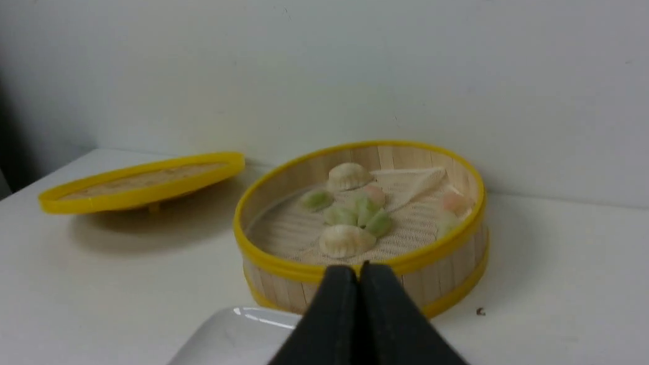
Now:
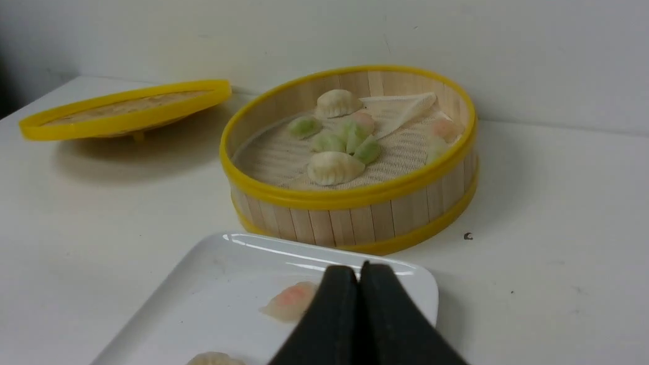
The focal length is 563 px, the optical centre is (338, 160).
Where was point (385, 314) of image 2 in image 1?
on the gripper
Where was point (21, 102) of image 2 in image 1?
[39, 173]
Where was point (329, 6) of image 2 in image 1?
[340, 84]
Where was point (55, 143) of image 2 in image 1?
[71, 216]
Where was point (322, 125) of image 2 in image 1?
[333, 198]
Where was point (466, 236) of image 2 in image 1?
[479, 312]
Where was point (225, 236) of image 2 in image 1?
[236, 310]
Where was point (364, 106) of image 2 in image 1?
[375, 179]
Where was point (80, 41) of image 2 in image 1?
[100, 115]
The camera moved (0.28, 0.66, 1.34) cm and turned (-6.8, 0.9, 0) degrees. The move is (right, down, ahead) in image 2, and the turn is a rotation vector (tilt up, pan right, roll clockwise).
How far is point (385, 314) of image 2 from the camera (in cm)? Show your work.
Match in image 1: it moves with the camera, so can't triangulate
Depth ~ 9.2 cm
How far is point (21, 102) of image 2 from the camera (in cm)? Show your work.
Match in image 1: (39, 173)
Lens distortion: small
Corrected for the turn = (39, 173) rotated by (6.8, -0.9, 0) degrees = (26, 106)
Disparity in x = 26 - 21 = 5 px, too small to triangulate
Depth ~ 113.1 cm
